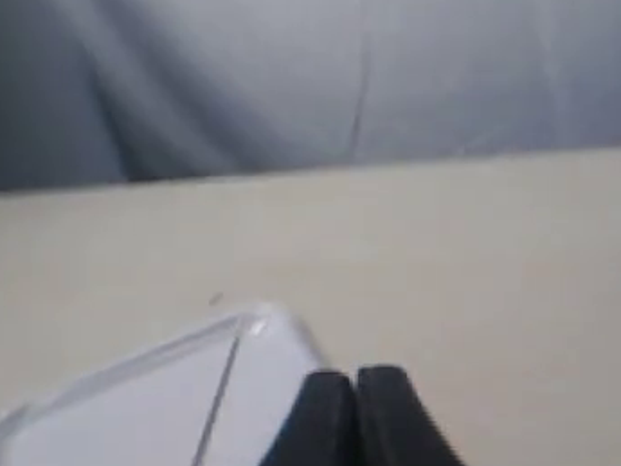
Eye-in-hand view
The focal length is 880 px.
Can you tell how far the point at <384, 349> is from the camera? I need it in inches. Digits only. 21
checking depth order, the point at <310, 247> or the spot near <125, 405> nearer the camera? spot near <125, 405>
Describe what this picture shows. A blurry view of a pale beige surface with a white, rounded-cornered object at the lower left, dark gripper fingers at the bottom, and a grey-blue fabric-like backdrop behind.
At what distance from the camera does the point at <330, 376> appear? I need it in inches. Digits only. 4
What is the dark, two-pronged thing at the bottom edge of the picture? It looks like the fingers of the gripper.
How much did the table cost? Can't tell from the photo.
How far back is the point at <497, 35> relative to the point at <24, 378>, as seen by the camera? I need it in inches. Digits only. 6
